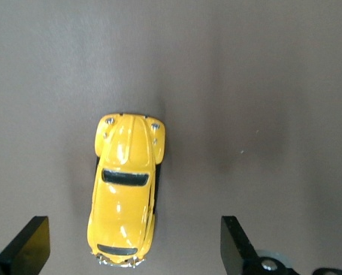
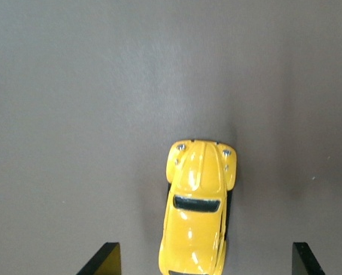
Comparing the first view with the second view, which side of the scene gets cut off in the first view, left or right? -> left
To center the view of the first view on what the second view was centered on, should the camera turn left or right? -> left
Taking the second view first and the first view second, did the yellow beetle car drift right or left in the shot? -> left
